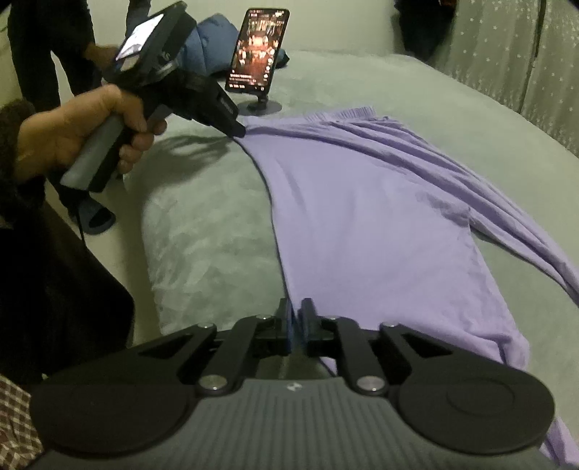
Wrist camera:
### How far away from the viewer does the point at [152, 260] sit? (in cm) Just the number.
19.1

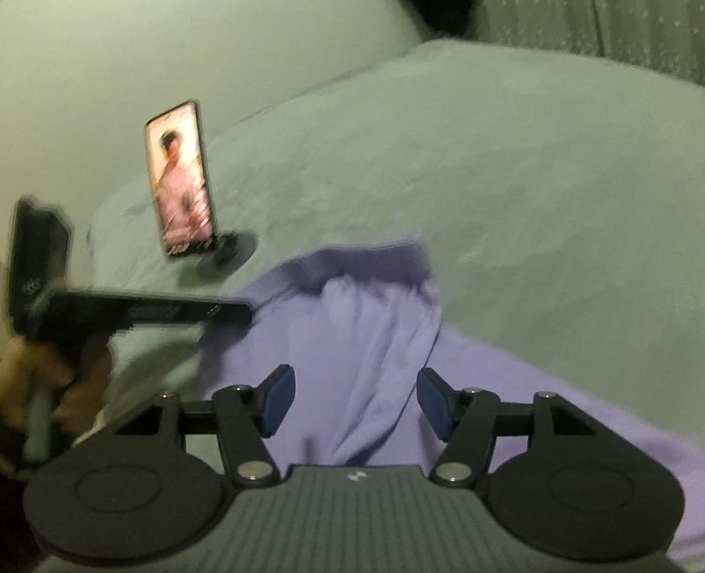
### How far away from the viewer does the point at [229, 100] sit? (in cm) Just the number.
148.1

